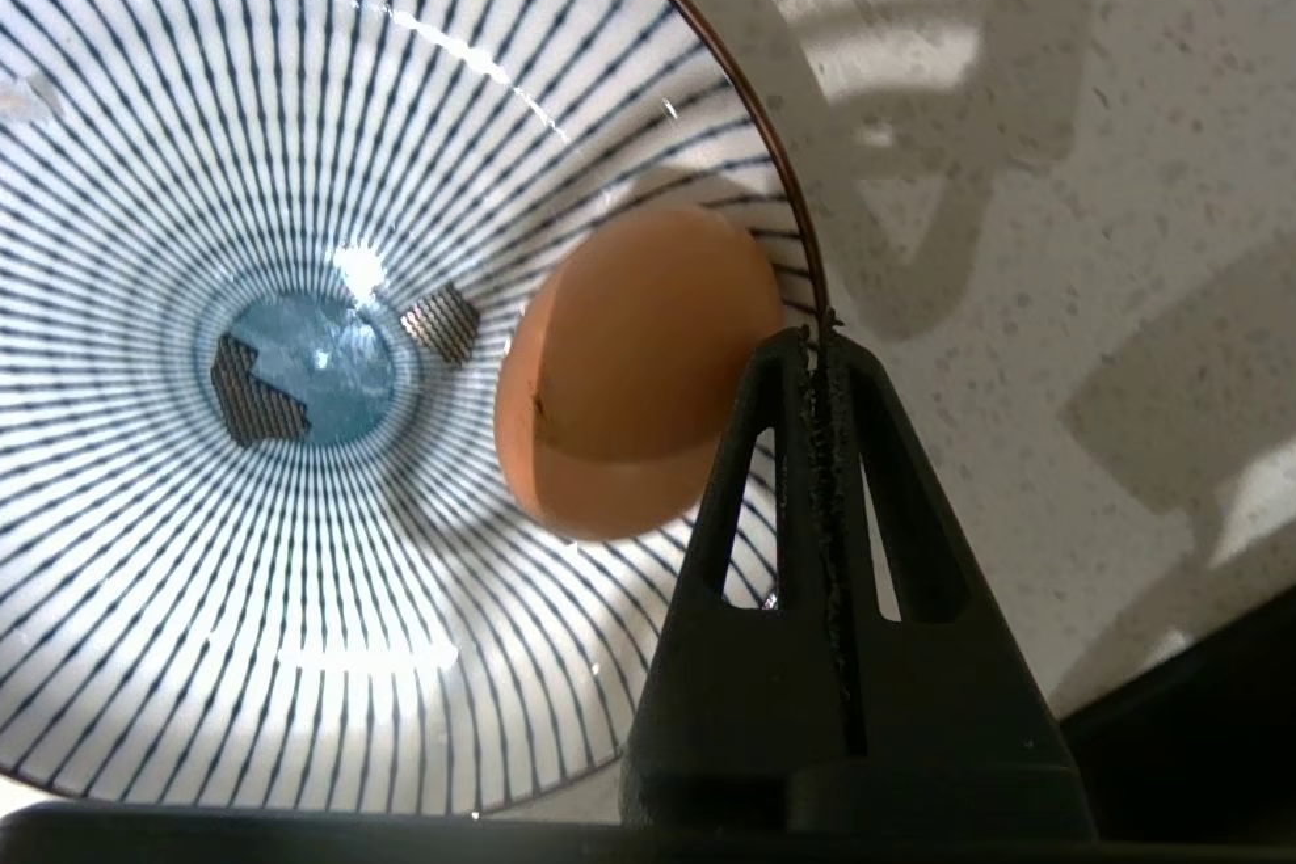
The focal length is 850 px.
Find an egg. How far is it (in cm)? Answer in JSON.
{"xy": [631, 373], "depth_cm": 12.6}
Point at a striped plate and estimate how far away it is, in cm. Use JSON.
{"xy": [80, 585], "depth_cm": 16.3}
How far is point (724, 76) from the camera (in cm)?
12.8
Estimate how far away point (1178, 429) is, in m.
0.188
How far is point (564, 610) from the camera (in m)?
0.176
